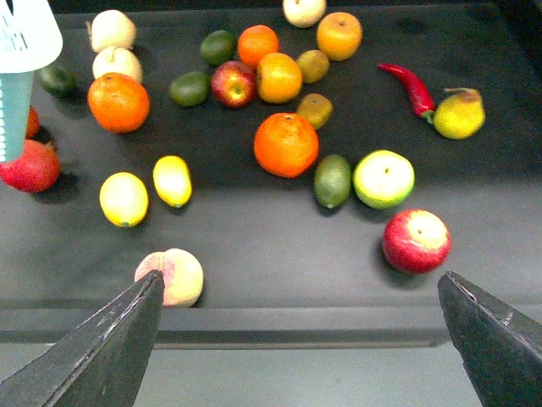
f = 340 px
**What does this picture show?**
It shows an assortment of fruit and vegetables scattered on a dark surface in front of a two-fingered gripper.

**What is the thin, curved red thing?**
A red chili pepper

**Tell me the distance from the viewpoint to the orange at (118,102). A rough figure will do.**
The camera is 53cm from the orange at (118,102).

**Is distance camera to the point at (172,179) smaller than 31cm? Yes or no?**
no

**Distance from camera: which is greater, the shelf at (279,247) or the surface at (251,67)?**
The surface at (251,67) is the farther one.

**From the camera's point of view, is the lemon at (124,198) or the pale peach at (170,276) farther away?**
The lemon is the farther one.

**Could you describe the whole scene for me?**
Many colorful pieces of fruit and vegetables, or models of them, are spread over a dark surface. A pale object and a teal one sit in the upper left corner, and two dark gripper fingers reach in from the bottom corners.

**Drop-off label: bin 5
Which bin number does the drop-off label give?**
The drop-off label gives bin 5.

